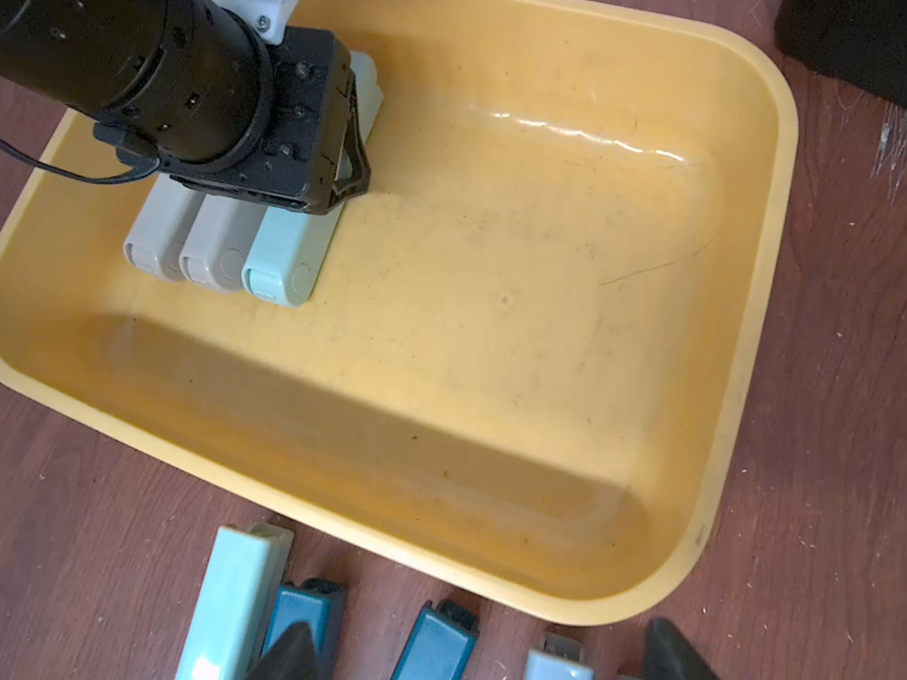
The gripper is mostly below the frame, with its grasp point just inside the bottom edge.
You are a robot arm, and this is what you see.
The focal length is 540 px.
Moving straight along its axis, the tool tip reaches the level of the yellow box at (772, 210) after 6.2 inches.
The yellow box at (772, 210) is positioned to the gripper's right.
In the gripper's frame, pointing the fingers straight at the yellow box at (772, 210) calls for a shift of 4.5 inches to the right and 1.5 inches up.
